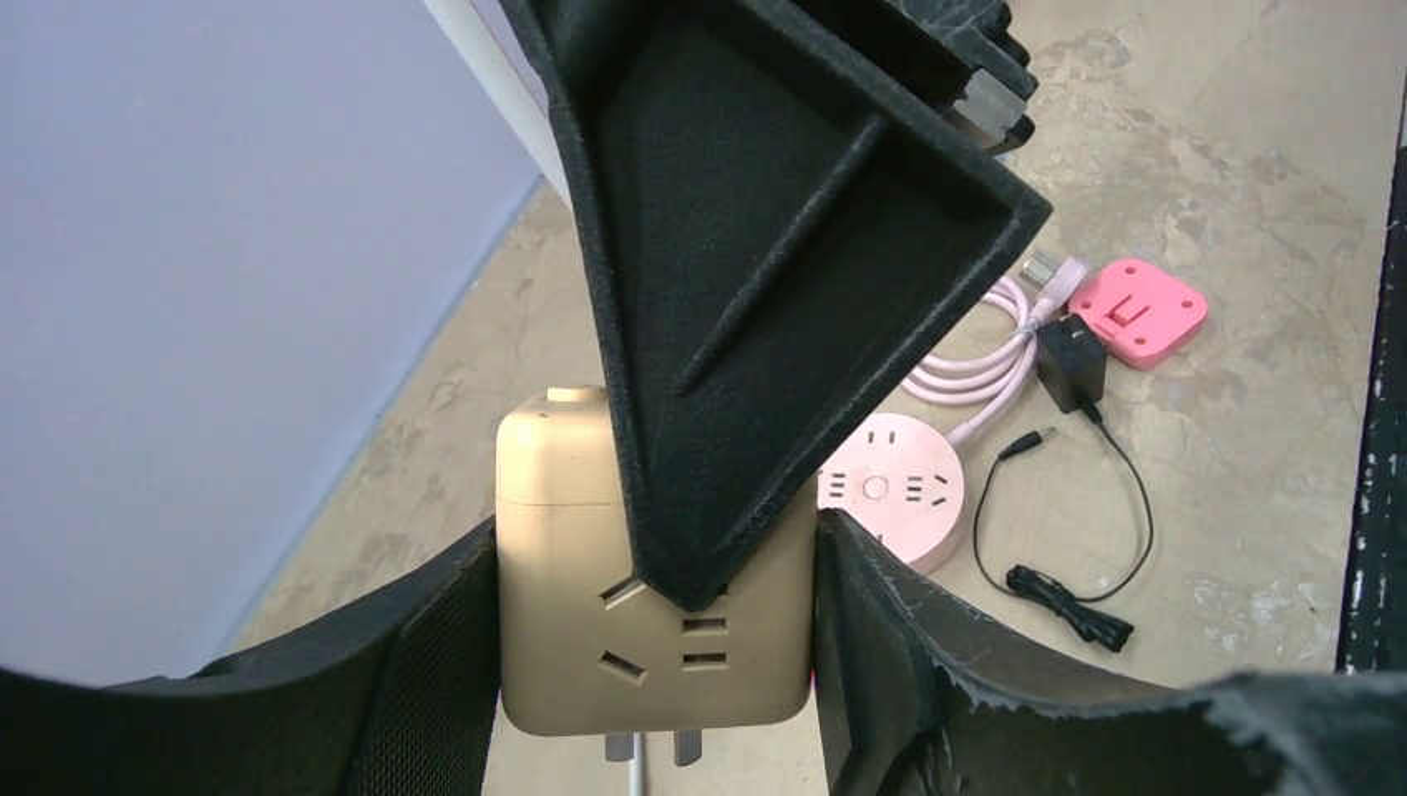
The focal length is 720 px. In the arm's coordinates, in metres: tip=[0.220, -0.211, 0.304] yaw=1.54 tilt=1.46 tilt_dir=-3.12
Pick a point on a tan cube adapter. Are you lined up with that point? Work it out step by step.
Tan cube adapter: at (623, 664)
Going straight down, the gripper lands at: (676, 521)
Offset right in the image ~ -0.003 m
Offset up in the image ~ -0.032 m
Image right, in the arm's axes = (cos(yaw), sin(yaw)) = (cos(1.54), sin(1.54)) = (0.031, 1.000)
Image up, in the arm's axes = (-sin(yaw), cos(yaw)) = (-1.000, 0.031)
Move = offset right * image right + offset up * image up = -0.003 * (0.031, 1.000) + (-0.032) * (-1.000, 0.031) = (0.032, -0.004) m
Goal = tip + move = (0.220, -0.211) + (0.032, -0.004) = (0.252, -0.215) m
Distance to move = sqrt(0.032**2 + (-0.004)**2) = 0.032 m
Lined up (within 0.02 m)? 0.032 >= 0.02, so no
